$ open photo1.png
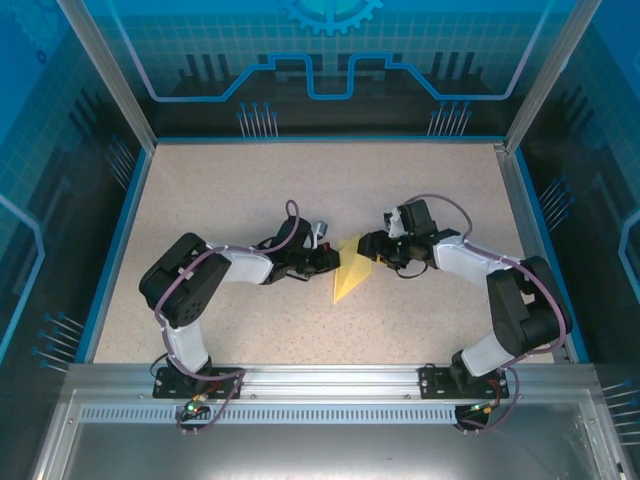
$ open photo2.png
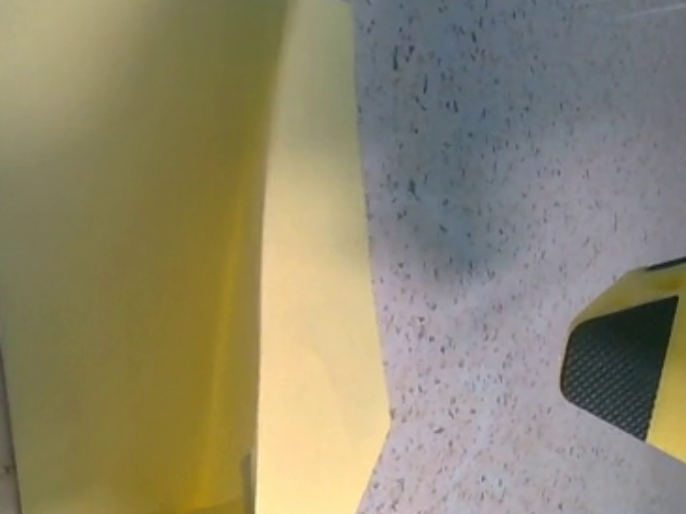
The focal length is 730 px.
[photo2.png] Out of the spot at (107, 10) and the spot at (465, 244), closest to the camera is the spot at (107, 10).
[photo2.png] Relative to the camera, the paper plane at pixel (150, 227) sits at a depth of 12 centimeters.
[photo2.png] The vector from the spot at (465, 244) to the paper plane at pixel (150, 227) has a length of 12 centimeters.
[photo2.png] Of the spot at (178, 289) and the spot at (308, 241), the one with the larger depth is the spot at (308, 241).
